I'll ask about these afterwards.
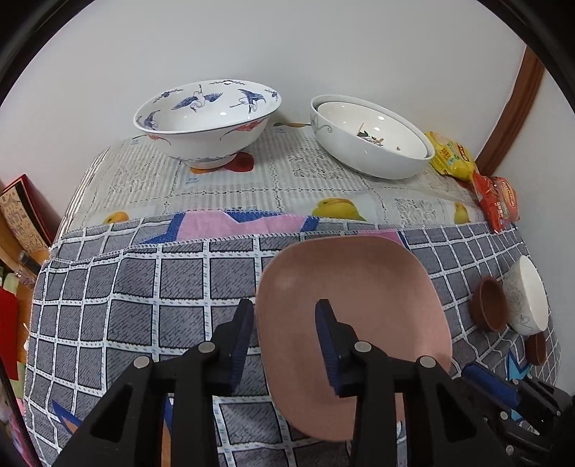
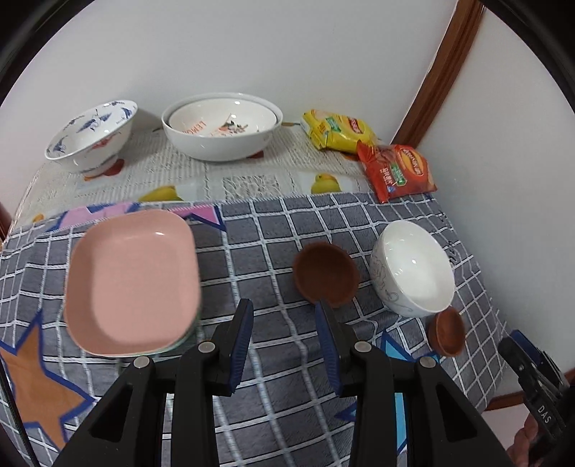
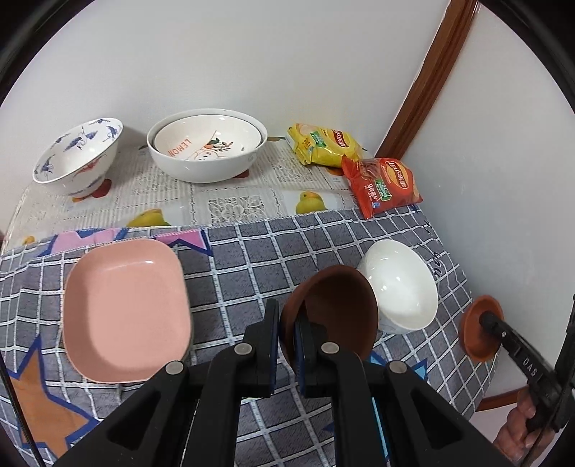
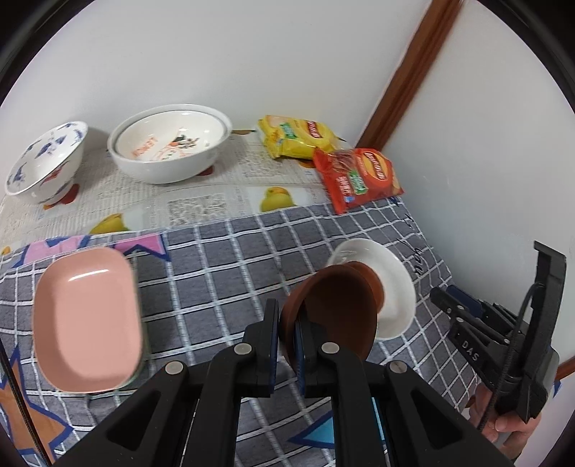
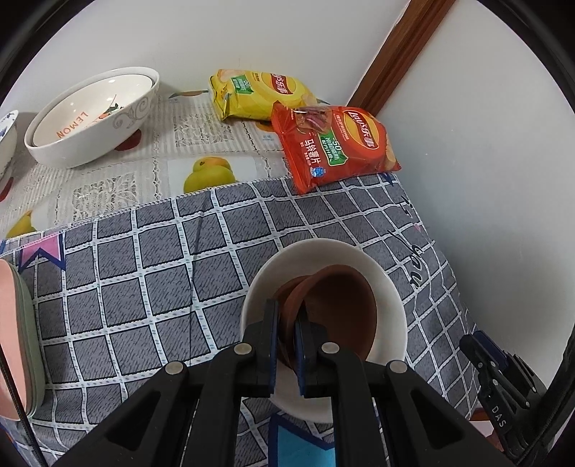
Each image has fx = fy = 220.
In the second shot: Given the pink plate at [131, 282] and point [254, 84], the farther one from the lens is point [254, 84].
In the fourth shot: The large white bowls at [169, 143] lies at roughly 32cm from the camera.
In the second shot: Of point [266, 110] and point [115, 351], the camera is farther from point [266, 110].
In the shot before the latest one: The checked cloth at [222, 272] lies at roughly 24cm from the camera.
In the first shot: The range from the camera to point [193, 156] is 20cm.
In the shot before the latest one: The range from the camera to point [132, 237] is 23cm.
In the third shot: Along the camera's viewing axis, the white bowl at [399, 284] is 27cm out.
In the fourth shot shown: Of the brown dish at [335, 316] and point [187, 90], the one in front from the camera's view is the brown dish at [335, 316].
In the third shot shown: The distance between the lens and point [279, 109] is 41cm.
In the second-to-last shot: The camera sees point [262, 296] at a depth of 24cm.
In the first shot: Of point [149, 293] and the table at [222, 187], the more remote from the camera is the table at [222, 187].
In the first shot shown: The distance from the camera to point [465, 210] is 28cm.
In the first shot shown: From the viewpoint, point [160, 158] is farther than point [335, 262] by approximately 9cm.
